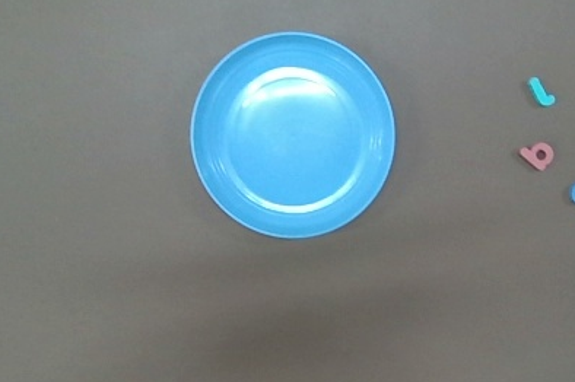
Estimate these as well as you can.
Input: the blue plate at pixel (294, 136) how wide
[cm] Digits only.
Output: 19.8
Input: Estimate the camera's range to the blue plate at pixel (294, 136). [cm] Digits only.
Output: 56.7
